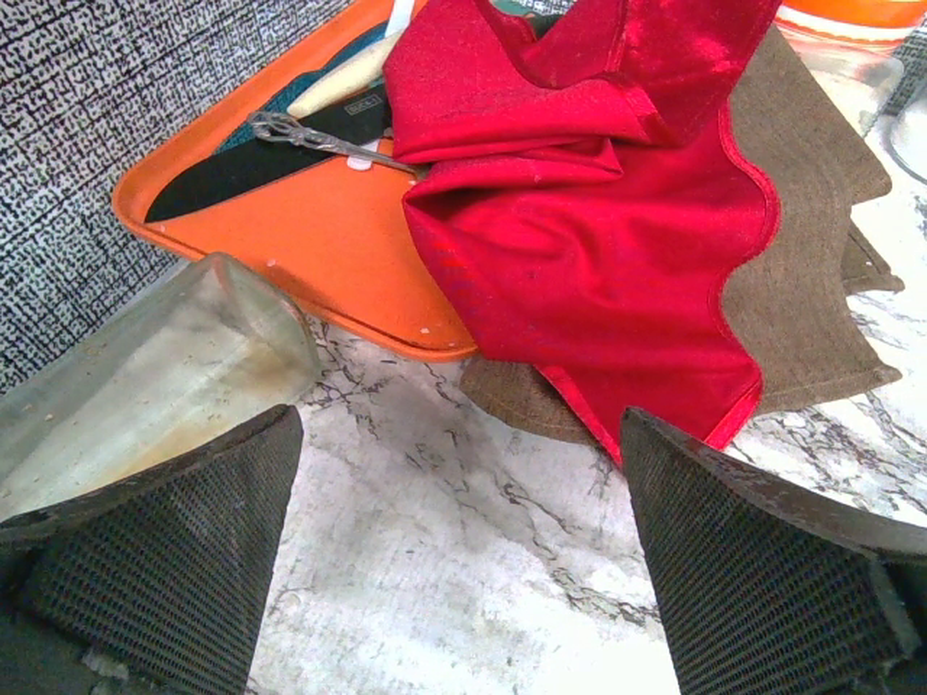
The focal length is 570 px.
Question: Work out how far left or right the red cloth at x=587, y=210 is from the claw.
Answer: It's 5.8 centimetres right.

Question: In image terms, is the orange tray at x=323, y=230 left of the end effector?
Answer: Yes.

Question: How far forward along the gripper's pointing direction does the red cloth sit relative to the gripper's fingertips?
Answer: Looks like 11.2 centimetres.

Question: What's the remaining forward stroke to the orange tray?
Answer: 15.2 centimetres more.

